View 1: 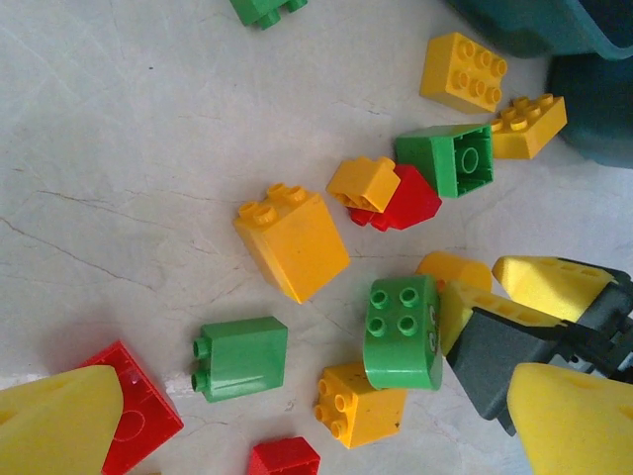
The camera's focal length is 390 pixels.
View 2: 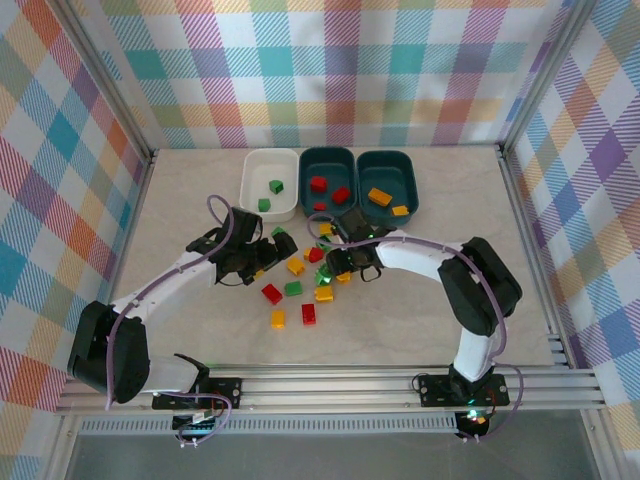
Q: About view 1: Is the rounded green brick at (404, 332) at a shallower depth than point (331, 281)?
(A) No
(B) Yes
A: B
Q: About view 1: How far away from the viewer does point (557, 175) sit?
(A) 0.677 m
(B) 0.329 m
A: B
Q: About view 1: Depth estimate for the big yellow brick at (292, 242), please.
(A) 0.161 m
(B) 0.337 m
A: A
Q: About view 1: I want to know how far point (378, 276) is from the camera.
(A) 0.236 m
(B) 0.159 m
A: A
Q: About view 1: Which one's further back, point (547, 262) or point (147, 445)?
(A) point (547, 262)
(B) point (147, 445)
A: A
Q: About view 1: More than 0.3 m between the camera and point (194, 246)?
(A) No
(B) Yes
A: A
